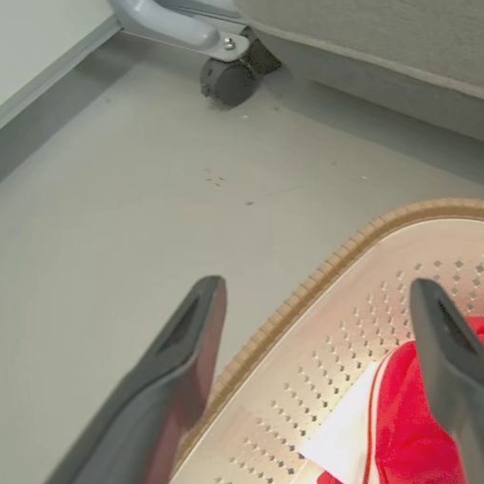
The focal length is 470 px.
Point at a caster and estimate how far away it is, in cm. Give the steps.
Position in the image: (226, 77)
Edge pixels: (200, 82), (257, 82)
Size in the image = 257 − 200 = 57 px
True size ≈ 7.0 cm
Depth = focal length × true size / size in the image = 470 × 7.0 / 57 = 57.7 cm
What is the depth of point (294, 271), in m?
0.461
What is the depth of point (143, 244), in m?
0.512
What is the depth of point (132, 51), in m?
0.716
